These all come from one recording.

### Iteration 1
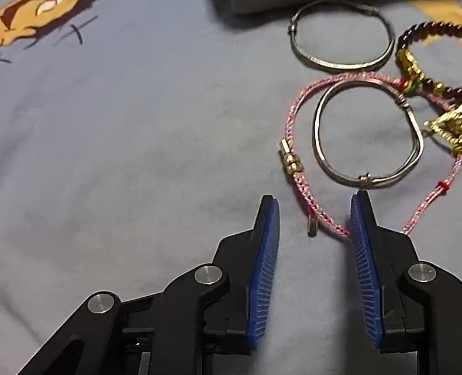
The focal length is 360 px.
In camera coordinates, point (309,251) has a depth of 12.5 cm.

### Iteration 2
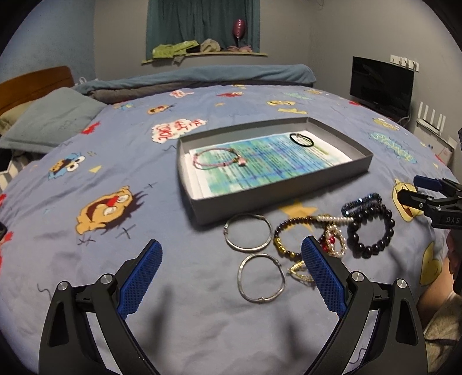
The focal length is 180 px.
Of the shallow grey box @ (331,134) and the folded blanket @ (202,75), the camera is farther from the folded blanket.
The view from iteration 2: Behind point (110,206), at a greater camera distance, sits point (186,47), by 143.1 cm.

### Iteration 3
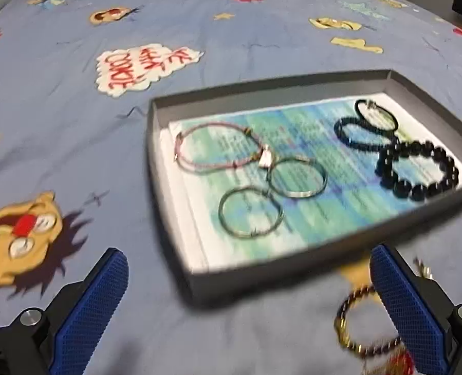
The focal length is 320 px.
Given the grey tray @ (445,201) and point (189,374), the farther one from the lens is the grey tray @ (445,201).

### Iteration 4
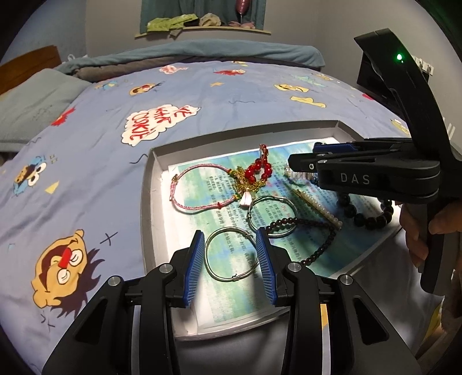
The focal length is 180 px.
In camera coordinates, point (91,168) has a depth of 20.4 cm.
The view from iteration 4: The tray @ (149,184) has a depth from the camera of 16.1 cm.

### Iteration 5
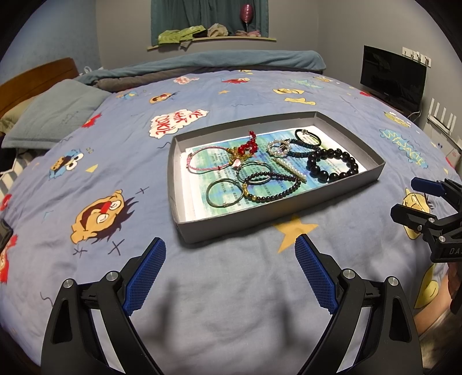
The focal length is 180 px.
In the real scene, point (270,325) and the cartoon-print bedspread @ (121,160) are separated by 34.8 cm, point to point.
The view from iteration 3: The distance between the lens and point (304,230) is 21.8 cm.
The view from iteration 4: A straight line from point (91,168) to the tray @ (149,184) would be 13.8 cm long.
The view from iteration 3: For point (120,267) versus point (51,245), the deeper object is point (51,245).
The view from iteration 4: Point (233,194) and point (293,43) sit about 257.9 cm from each other.
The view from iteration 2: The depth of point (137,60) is 159.0 cm.
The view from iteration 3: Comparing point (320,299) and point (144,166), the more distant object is point (144,166).
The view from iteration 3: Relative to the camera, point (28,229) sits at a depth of 20.5 cm.
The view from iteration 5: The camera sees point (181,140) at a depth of 29.1 cm.
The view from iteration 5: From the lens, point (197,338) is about 11.4 cm away.
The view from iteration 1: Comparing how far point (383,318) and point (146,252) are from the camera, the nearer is point (383,318).
